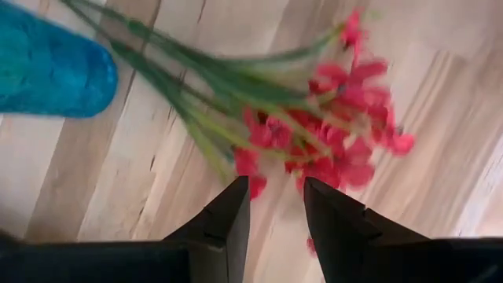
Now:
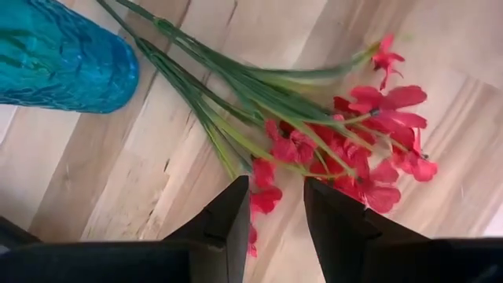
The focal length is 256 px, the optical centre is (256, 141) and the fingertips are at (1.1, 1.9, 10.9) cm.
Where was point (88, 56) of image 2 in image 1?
[61, 62]
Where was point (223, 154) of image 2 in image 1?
[205, 148]
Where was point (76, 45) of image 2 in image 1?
[47, 52]
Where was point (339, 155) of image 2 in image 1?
[317, 137]
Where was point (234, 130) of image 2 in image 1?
[213, 122]
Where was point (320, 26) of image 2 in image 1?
[290, 10]
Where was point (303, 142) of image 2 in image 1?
[280, 127]
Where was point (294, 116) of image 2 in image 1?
[268, 102]
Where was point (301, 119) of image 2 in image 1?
[274, 104]
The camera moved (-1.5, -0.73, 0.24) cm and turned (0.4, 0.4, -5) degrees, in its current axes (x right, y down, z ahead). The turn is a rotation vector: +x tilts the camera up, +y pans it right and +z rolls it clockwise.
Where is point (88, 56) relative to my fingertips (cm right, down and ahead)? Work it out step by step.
In image 1: (61, 62)
Lens distortion: small
With the camera's turn undone = (61, 62) rotated by (-0.4, -0.4, 5) degrees = (66, 47)
Disparity in x = 66 - 88 = -22 px
Pixels from centre = 66 - 256 = -190 px
Depth = (focal length * move right - pixels from centre * move ahead) / disparity = (256 * (-1.5) - (-190) * 0.24) / (-22) = (-384 - (-45.6)) / (-22) = -338.4 / (-22) = 15.4 cm
Right of the camera = (x - centre x) * depth / focal length = (88 - 256) * 15.4 / 256 = -10.1 cm
Down from the camera = (y - centre y) * depth / focal length = (56 - 141) * 15.4 / 256 = -5.1 cm
From the fingertips = (right, down, depth) - fingertips = (-10.1, -5.1, 15.4) - (1.1, 1.9, 10.9) = (-11.2, -7.0, 4.5) cm
Is that point where the fingertips would close? no
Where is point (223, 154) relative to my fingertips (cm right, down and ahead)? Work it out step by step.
In image 1: (205, 148)
Lens distortion: small
With the camera's turn undone = (205, 148) rotated by (-0.4, -0.4, 5) degrees = (203, 145)
Disparity in x = 203 - 223 = -20 px
Pixels from centre = 203 - 256 = -53 px
Depth = (focal length * move right - pixels from centre * move ahead) / disparity = (256 * (-1.5) - (-53) * 0.24) / (-20) = (-384 - (-12.72)) / (-20) = -371.28 / (-20) = 18.6 cm
Right of the camera = (x - centre x) * depth / focal length = (223 - 256) * 18.6 / 256 = -2.4 cm
Down from the camera = (y - centre y) * depth / focal length = (154 - 141) * 18.6 / 256 = 0.9 cm
From the fingertips = (right, down, depth) - fingertips = (-2.4, 0.9, 18.6) - (1.1, 1.9, 10.9) = (-3.5, -1.0, 7.7) cm
Is that point where the fingertips would close? no
